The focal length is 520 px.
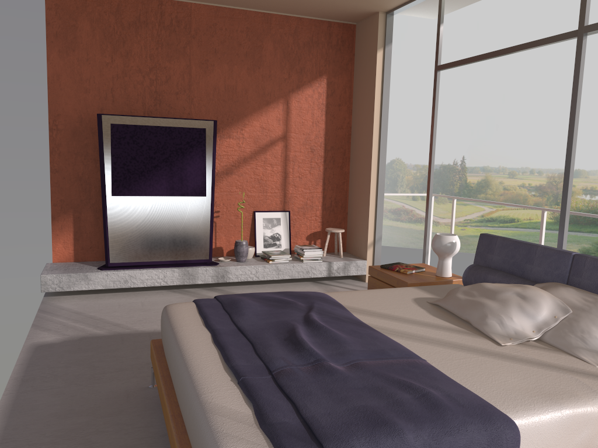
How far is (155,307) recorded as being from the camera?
16.4 ft

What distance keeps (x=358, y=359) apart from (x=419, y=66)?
21.5 metres

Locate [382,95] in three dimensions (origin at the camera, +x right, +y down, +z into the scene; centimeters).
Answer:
(97, -150, 602)

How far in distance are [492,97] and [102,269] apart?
1955 centimetres

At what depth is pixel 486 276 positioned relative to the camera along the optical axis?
351 cm

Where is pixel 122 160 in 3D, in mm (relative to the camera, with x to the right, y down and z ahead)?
(-1804, -653, 5288)

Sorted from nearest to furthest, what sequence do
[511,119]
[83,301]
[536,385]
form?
1. [536,385]
2. [83,301]
3. [511,119]

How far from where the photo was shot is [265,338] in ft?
8.26

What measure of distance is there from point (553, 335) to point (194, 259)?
3.84 meters

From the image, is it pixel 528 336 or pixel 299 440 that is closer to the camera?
pixel 299 440

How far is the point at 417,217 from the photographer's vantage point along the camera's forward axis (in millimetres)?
22689

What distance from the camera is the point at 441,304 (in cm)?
321

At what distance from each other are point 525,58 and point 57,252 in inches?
796

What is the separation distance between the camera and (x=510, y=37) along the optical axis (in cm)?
2073

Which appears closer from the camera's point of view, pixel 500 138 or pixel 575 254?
pixel 575 254

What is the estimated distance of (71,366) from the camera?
11.7 feet

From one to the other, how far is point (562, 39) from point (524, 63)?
19.1 meters

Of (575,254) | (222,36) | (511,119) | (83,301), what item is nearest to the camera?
(575,254)

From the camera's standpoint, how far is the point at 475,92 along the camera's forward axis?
21373mm

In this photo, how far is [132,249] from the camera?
212 inches

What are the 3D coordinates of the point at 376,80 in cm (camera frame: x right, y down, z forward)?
(90, -167, 599)

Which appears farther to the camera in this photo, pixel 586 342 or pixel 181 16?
pixel 181 16

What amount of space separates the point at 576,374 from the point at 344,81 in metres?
4.90
